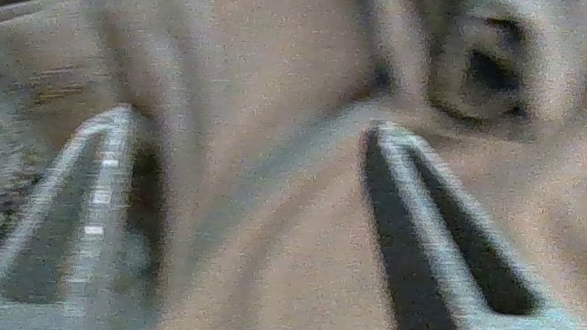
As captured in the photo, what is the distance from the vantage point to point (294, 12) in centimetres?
19.1

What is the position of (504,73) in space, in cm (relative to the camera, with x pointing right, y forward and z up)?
(7.2, 22.0, 3.2)

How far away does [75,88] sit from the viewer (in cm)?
15.6

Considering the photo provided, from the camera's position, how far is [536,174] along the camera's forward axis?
0.249 meters

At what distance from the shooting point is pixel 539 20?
0.200 m

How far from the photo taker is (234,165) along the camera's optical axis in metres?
0.192

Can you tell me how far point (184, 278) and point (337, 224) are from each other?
2.34 inches

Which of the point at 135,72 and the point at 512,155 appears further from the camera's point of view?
the point at 512,155

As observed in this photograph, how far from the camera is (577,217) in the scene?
266mm

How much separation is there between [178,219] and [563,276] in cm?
17.9

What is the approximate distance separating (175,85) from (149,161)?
0.98 inches

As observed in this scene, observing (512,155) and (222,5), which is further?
(512,155)

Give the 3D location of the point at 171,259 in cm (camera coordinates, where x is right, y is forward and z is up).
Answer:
(-3.8, 18.1, -2.9)

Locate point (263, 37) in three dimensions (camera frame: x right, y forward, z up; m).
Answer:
(-0.010, 0.187, 0.040)

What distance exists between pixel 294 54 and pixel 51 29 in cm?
8.0

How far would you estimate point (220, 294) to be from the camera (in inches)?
7.89

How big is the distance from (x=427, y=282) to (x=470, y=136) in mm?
141

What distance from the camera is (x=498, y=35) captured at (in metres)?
0.206

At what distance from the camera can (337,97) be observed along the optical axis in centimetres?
20.7

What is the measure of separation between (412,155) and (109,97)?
0.291 ft
